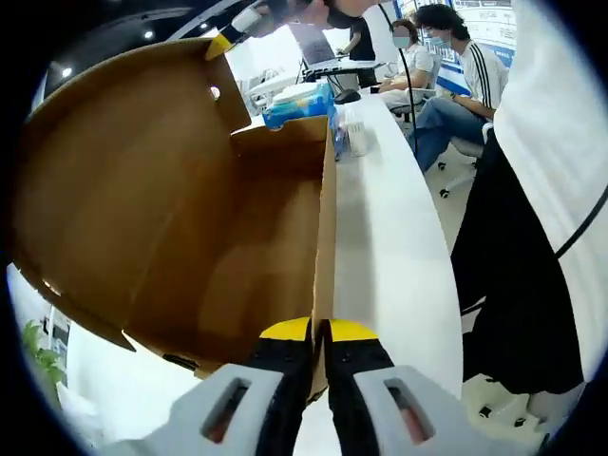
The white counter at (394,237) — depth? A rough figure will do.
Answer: 8 inches
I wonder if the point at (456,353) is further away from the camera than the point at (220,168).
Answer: no
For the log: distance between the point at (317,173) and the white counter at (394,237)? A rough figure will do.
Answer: 6 inches
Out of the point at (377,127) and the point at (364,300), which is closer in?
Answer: the point at (364,300)
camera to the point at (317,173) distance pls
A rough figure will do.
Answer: 11 inches
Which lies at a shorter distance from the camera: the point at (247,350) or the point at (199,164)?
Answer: the point at (247,350)
